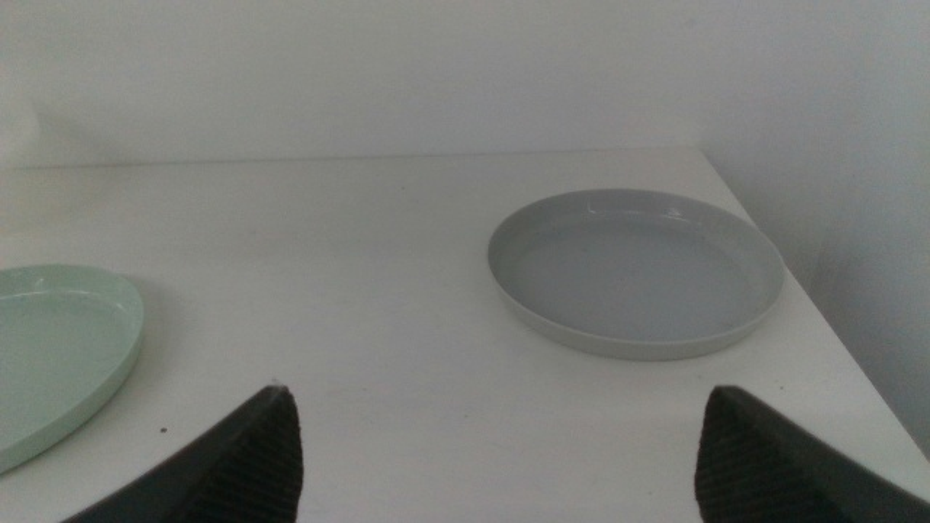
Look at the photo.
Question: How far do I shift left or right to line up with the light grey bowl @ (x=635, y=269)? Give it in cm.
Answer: Right 10.6 centimetres

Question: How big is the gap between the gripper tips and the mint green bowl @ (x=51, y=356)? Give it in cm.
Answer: Around 35.6 centimetres

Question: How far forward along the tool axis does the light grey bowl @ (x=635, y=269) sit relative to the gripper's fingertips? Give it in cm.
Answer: Around 30.9 centimetres

